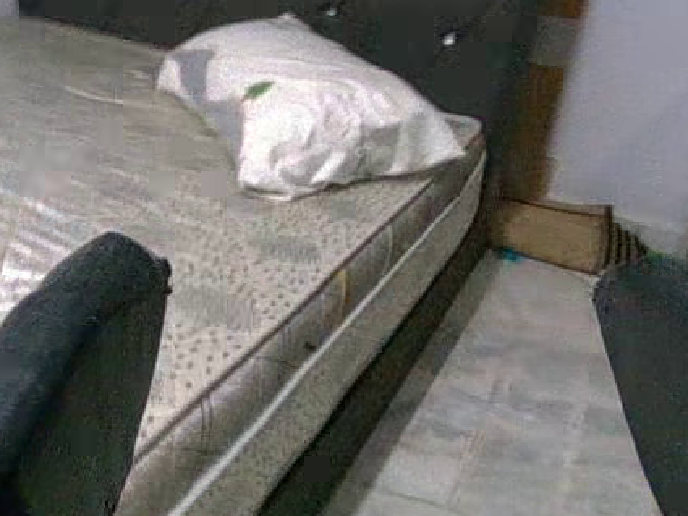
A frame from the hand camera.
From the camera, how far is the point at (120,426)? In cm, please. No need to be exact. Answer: 8 cm
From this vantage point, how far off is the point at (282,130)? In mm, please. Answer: 990 mm
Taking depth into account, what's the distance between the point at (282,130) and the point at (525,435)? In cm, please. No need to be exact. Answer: 68 cm
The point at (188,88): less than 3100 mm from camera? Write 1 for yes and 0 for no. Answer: 1
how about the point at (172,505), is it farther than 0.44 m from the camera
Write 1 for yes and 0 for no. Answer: 1
